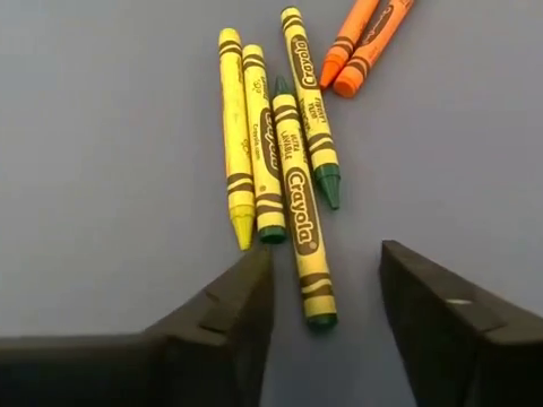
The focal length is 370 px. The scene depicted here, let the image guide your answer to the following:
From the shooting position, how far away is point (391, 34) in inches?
5.74

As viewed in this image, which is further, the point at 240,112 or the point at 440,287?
the point at 240,112

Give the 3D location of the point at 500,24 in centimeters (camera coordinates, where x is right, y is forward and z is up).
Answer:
(9.8, 15.1, 7.6)

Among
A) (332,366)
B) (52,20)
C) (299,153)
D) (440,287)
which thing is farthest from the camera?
(52,20)

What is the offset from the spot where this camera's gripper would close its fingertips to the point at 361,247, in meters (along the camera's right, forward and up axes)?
(0.012, 0.003, 0.005)

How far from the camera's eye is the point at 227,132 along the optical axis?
0.124 m

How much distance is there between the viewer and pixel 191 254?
11.3 cm

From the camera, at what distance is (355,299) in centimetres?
10.5

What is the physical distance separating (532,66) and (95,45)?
0.581 feet

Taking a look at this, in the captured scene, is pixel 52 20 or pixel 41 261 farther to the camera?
pixel 52 20

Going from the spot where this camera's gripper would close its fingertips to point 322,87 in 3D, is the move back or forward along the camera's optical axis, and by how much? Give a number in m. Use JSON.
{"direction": "forward", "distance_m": 0.029}

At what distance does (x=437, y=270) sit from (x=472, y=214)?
43 mm

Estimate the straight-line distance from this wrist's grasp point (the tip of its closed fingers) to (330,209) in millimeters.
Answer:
19

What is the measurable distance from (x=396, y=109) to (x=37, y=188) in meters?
0.128

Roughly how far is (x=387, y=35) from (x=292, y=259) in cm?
9.8

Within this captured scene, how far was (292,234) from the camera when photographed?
0.110 meters

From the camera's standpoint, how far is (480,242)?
110 millimetres

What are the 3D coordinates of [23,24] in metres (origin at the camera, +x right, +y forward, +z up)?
(-0.107, 0.163, 0.077)

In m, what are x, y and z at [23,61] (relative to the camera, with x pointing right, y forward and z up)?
(-0.100, 0.153, 0.057)

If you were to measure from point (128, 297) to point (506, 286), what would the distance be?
0.362ft

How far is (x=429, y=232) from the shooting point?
113 mm

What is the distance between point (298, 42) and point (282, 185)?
6.0cm

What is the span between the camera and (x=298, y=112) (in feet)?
0.441

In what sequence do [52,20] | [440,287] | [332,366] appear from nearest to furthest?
[440,287]
[332,366]
[52,20]

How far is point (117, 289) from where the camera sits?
110mm

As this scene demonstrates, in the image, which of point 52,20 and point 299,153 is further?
point 52,20

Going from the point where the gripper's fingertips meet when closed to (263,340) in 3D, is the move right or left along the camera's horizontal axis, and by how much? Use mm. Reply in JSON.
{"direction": "left", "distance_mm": 18}
